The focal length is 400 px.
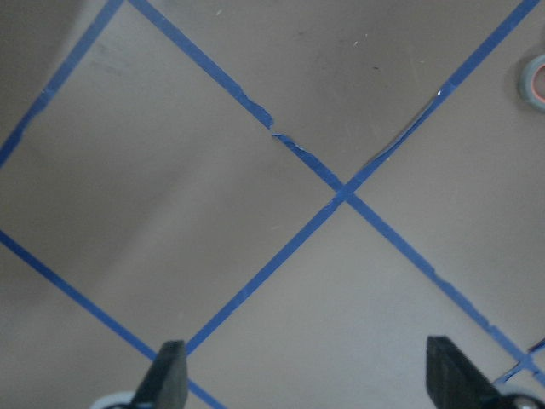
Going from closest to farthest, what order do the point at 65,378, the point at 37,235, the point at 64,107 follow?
the point at 64,107 < the point at 37,235 < the point at 65,378

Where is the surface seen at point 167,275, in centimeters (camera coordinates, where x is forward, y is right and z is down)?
(36.1, -9.7, 6.4)

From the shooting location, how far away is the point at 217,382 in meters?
0.388

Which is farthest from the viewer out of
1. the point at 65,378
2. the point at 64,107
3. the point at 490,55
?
the point at 65,378

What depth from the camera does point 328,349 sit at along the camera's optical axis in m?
0.374

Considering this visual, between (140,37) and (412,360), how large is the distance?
0.371 m

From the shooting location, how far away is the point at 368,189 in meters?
0.334

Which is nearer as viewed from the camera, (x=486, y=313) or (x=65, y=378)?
(x=486, y=313)

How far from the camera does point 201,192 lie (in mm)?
341

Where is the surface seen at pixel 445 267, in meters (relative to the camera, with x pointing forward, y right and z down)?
(0.349, 0.152, 0.055)

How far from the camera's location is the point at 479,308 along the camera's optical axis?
35.7 centimetres

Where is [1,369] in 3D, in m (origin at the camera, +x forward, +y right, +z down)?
(0.394, -0.274, 0.164)

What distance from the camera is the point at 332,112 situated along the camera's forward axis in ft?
1.049

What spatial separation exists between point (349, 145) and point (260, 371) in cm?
23.1

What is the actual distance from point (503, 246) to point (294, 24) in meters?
0.257

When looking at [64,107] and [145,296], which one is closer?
[64,107]

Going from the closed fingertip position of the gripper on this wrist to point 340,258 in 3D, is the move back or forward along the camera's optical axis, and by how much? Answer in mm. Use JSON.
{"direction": "forward", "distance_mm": 190}

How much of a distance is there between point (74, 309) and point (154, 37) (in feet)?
0.844

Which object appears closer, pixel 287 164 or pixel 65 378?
pixel 287 164

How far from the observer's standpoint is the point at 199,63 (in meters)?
0.314

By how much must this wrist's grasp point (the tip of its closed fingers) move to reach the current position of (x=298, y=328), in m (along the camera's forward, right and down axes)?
(0.209, 0.011, 0.057)

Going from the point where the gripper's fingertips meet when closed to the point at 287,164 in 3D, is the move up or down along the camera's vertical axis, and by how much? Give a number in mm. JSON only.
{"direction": "up", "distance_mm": 93}

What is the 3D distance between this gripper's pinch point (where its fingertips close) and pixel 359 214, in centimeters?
19.6

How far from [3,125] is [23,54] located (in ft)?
0.203

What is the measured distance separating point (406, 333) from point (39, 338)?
0.352 m

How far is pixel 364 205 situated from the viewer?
1.108ft

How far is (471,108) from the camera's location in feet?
1.032
